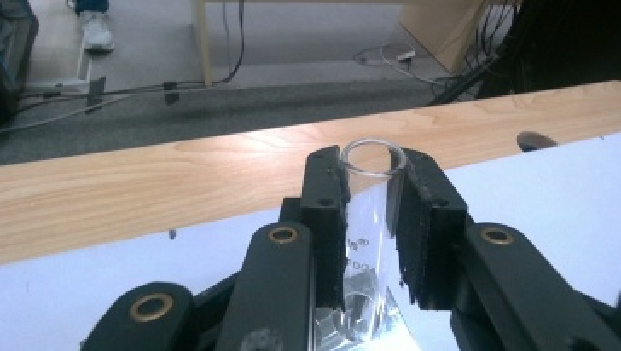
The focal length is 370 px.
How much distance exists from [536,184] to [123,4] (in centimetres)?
221.4

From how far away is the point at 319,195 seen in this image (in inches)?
3.34

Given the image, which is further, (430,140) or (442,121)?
(442,121)

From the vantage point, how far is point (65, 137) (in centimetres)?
124.6

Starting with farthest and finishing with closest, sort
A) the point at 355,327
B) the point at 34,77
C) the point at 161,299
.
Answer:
the point at 34,77 → the point at 355,327 → the point at 161,299

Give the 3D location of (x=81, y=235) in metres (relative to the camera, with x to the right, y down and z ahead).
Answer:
(-0.148, 0.039, 0.246)

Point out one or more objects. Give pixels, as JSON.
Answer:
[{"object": "metal rack", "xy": [369, 350]}, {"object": "clear glass test tube", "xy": [369, 225]}]

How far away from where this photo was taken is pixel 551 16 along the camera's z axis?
114.5cm

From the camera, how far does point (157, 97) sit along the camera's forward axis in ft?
4.713

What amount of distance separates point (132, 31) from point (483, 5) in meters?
1.598

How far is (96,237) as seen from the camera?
24.6 cm

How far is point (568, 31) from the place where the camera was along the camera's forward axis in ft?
3.726

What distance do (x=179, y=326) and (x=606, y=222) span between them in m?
0.332

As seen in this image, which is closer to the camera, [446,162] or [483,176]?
[483,176]

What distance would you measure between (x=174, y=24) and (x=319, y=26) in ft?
2.438

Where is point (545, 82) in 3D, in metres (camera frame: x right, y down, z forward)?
(0.829, -0.328, 1.256)

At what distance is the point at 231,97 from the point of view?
148.5cm

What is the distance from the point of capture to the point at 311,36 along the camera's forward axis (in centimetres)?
192.2
